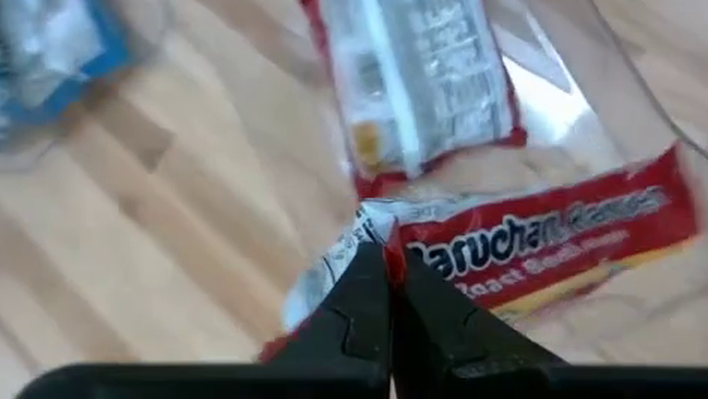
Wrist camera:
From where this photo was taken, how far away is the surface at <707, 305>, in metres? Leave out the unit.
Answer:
0.259
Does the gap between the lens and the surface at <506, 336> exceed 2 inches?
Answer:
Yes.
